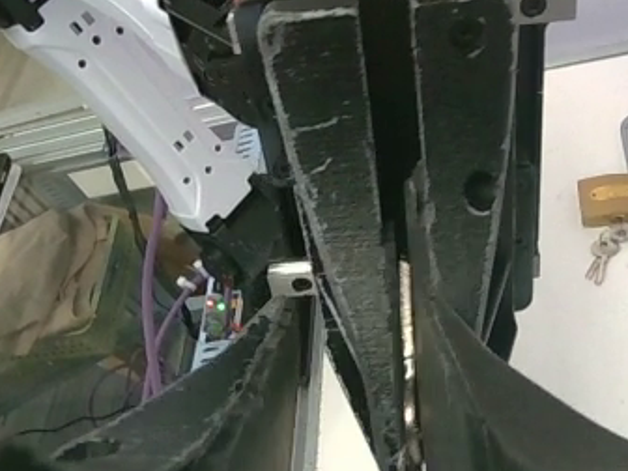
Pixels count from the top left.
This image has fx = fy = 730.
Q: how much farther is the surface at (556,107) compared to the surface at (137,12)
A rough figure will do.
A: Around 38 centimetres, I think.
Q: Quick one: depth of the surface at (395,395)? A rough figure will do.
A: The camera is 15 centimetres from the surface at (395,395).
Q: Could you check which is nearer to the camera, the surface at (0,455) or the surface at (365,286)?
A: The surface at (0,455) is nearer.
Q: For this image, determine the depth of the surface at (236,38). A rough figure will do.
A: Roughly 16 centimetres.
